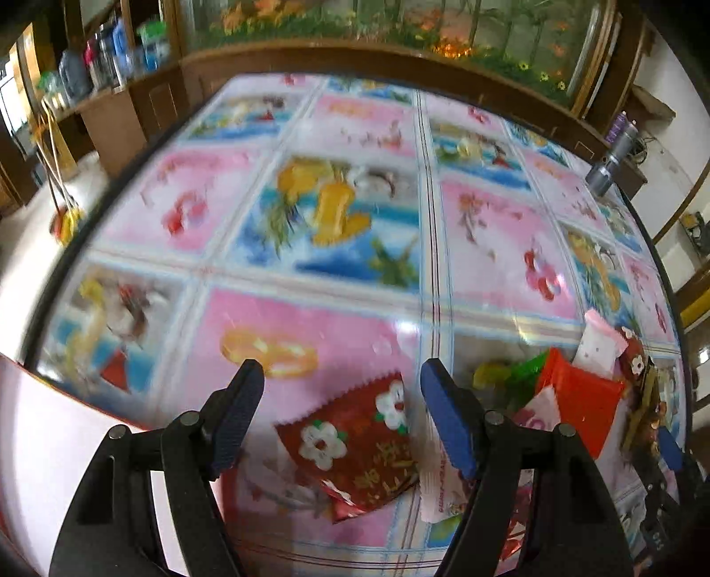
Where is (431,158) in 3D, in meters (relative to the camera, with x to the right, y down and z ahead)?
(0.091, -0.132, 0.240)

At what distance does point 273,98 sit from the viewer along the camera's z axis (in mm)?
294

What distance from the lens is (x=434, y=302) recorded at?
6.31 inches

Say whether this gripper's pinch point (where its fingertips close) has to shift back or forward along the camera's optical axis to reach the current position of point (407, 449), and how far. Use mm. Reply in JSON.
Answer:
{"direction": "back", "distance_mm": 35}

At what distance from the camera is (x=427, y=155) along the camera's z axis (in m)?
0.244

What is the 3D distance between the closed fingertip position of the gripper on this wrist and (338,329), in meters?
0.022

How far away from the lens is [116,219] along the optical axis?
18.4 centimetres

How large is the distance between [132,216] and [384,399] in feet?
0.804

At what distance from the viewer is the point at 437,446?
0.118 metres

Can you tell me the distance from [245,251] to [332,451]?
132 mm

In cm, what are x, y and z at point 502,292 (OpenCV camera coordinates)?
(11.3, 0.1, 16.7)

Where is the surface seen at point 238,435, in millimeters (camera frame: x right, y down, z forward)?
(-35, 50, 80)

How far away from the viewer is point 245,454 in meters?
0.112

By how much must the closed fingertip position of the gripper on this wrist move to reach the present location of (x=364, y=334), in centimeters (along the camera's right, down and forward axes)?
(1.3, -1.1, 1.7)

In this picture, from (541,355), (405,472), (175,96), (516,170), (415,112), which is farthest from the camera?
(175,96)

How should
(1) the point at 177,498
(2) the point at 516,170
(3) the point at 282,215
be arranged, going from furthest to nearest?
(2) the point at 516,170 → (3) the point at 282,215 → (1) the point at 177,498

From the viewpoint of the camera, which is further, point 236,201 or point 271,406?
point 236,201

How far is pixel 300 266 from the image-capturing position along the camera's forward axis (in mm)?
167

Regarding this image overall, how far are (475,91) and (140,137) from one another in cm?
149.5

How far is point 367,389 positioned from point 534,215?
245 millimetres

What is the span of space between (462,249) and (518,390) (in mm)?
106

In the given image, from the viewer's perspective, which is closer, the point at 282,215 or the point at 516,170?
the point at 282,215

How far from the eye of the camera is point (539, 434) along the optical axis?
0.062m

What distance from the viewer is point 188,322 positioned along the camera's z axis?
143 millimetres

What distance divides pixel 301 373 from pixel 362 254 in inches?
3.28

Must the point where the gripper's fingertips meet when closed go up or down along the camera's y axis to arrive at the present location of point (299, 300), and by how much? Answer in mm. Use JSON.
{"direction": "up", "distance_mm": 29}

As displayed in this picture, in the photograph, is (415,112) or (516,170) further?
(415,112)
